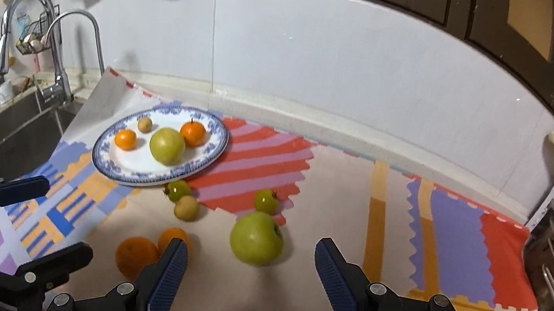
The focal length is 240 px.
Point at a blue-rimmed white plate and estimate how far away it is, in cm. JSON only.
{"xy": [215, 152], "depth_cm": 32.6}
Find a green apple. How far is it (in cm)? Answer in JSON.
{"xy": [167, 145], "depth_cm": 28.9}
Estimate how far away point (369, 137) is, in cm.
33.6
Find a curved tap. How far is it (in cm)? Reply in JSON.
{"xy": [97, 39], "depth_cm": 33.5}
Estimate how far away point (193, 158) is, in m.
0.321
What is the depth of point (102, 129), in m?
0.390
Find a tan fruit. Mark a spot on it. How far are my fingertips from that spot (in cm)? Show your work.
Where the fingertips would meet: pixel (253, 242), depth: about 12.9 cm
Tan fruit: pixel (186, 207), depth: about 23.9 cm
Ahead = object depth - fingertip depth = 23.9 - 12.9 = 11.0 cm
Right of the fingertips: about -6.9 cm
Down from the fingertips: about -0.5 cm
Total distance = sqrt(ahead^2 + right^2 + down^2) = sqrt(11.0^2 + (-6.9)^2 + (-0.5)^2) = 13.0 cm
